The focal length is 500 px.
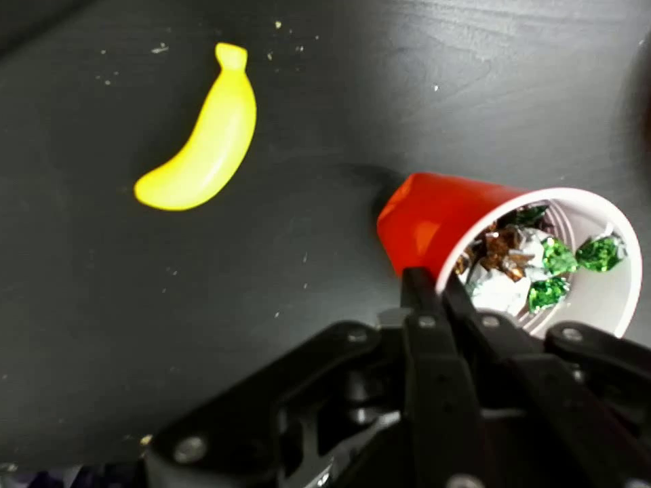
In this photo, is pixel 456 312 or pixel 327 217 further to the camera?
pixel 327 217

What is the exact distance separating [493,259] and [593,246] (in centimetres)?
3.6

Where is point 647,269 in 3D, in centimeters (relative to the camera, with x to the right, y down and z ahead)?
(21.5, 1.7, 32.8)

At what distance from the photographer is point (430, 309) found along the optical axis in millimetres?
135

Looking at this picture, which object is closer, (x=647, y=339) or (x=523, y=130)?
(x=523, y=130)

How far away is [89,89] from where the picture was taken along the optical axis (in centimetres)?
27.1

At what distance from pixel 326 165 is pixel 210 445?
22.2cm

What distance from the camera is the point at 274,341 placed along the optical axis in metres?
0.333

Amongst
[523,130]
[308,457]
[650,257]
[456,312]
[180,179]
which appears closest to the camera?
[308,457]

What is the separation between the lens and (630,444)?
7.6 cm

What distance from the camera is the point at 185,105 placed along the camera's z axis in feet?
0.907

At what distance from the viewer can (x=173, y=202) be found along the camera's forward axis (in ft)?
0.896

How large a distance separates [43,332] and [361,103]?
246mm

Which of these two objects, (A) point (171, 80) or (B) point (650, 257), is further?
(B) point (650, 257)

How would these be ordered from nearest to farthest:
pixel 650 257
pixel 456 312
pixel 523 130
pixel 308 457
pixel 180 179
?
1. pixel 308 457
2. pixel 456 312
3. pixel 180 179
4. pixel 523 130
5. pixel 650 257

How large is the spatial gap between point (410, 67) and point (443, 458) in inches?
9.51

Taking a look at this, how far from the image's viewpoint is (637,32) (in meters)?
0.276

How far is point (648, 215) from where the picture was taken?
1.031 ft

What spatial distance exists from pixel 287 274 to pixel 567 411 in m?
0.239

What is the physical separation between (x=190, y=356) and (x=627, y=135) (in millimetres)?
308

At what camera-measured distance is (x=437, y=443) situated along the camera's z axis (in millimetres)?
77

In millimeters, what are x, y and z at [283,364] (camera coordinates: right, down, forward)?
(-9, 26, 109)

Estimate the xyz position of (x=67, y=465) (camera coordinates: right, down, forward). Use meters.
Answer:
(-0.184, 0.158, 0.360)
